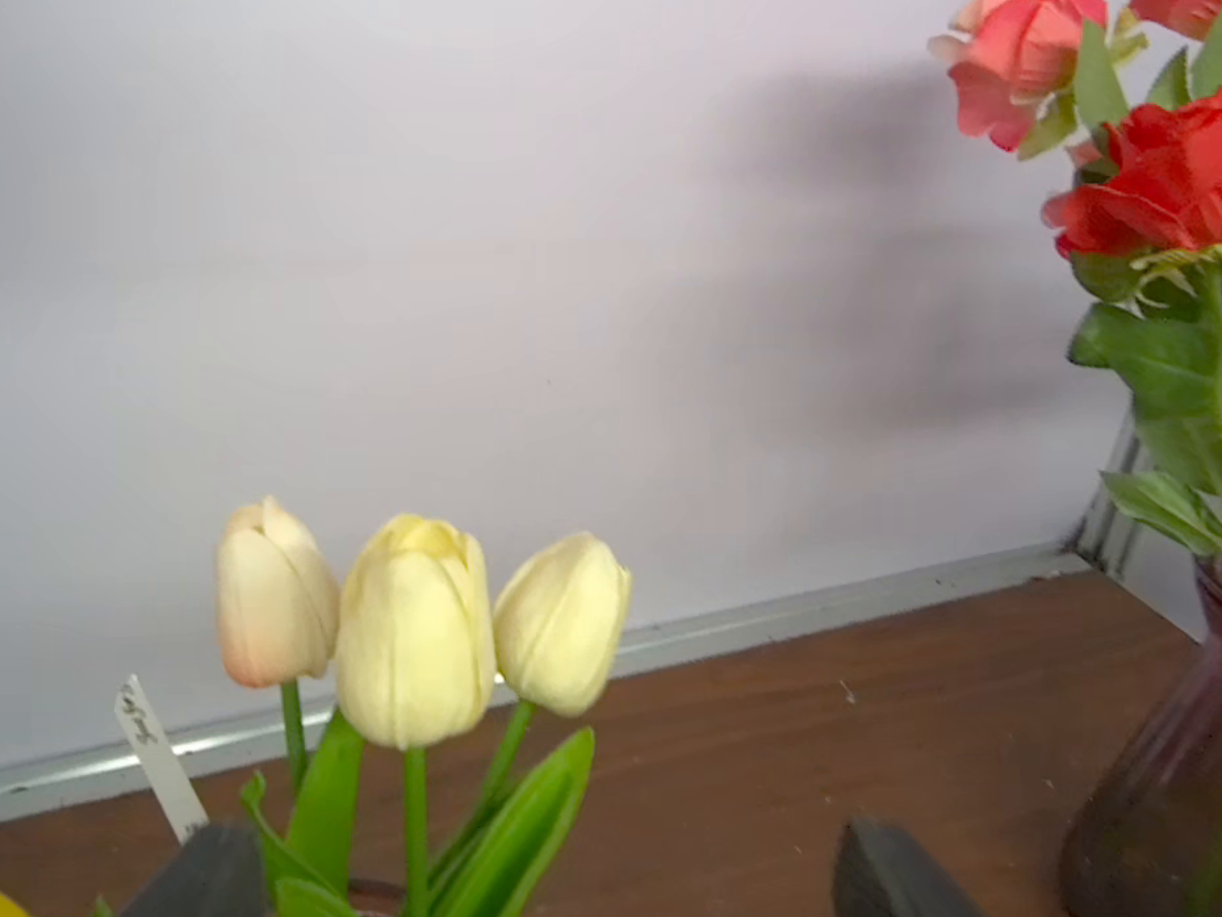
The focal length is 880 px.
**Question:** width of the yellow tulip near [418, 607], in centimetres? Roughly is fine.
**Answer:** 3

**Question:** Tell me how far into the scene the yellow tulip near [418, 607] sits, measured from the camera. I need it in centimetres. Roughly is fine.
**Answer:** 19

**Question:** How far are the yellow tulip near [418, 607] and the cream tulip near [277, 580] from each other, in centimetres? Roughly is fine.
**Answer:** 6

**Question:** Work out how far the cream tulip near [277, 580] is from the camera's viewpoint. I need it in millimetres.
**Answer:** 223

